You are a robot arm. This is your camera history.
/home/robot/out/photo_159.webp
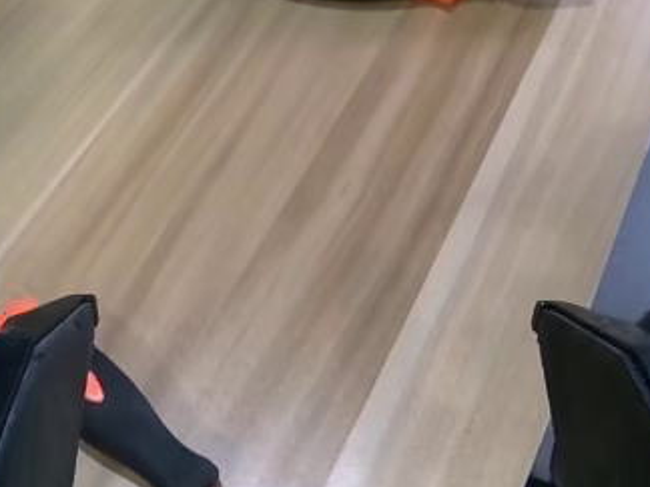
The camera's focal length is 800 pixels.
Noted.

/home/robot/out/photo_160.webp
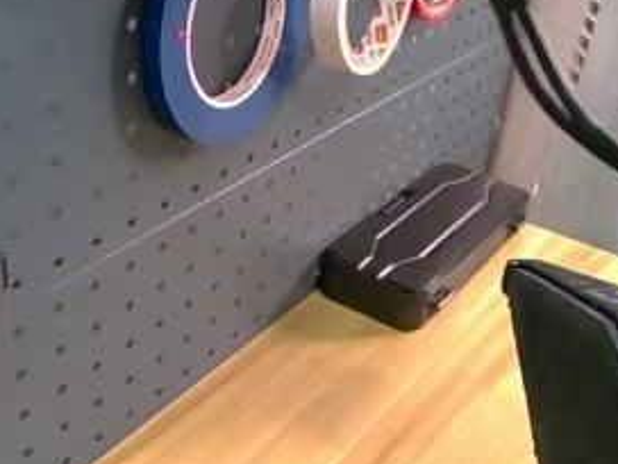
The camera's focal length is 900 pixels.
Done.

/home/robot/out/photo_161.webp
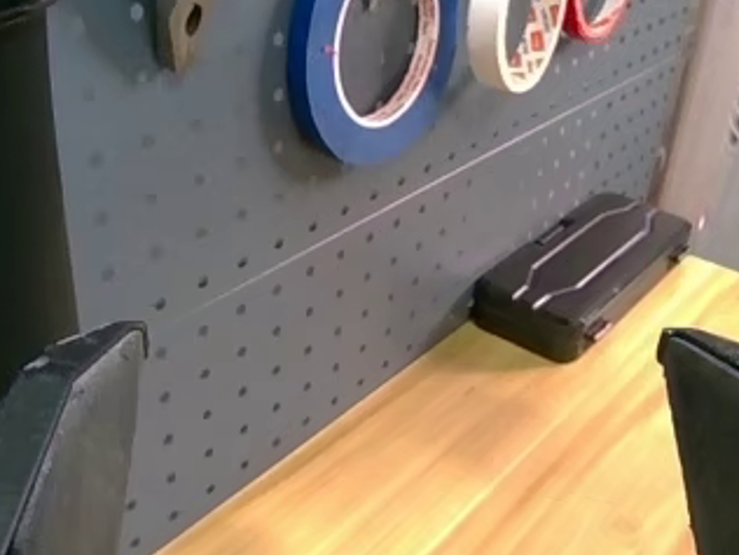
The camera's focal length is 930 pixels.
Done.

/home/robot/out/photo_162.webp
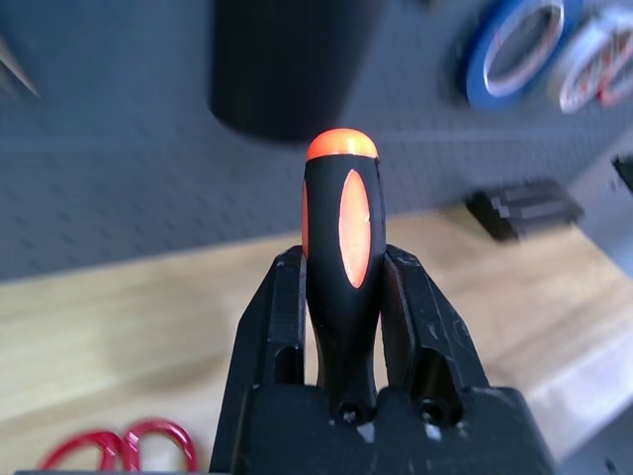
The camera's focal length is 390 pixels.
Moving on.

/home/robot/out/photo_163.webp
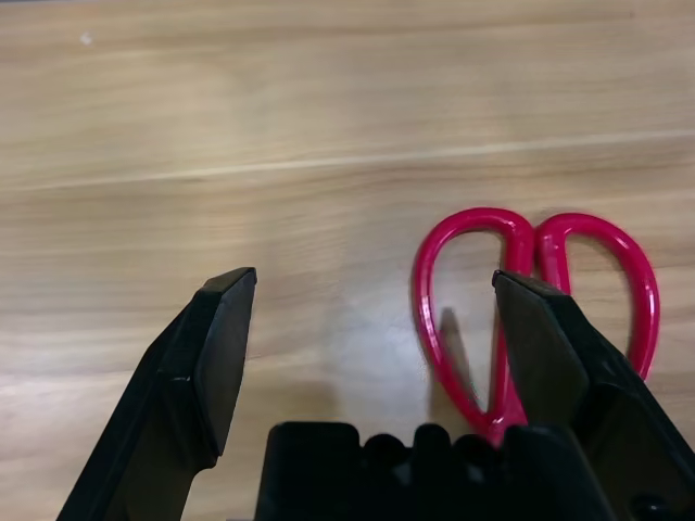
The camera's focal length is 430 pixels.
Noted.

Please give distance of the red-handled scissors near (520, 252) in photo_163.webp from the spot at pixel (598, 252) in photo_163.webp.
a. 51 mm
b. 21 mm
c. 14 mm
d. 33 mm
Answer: d.
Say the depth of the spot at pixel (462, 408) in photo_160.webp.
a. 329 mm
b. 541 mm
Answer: b.
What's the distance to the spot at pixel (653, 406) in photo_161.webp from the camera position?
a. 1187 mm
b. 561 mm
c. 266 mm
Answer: b.
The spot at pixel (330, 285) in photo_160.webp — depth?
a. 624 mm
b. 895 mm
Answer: a.
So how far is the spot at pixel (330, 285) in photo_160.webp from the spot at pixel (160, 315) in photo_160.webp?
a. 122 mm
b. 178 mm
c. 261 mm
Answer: b.
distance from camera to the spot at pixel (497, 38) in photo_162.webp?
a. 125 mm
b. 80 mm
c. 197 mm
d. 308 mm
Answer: d.
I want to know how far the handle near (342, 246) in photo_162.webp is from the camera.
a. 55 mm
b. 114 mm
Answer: b.
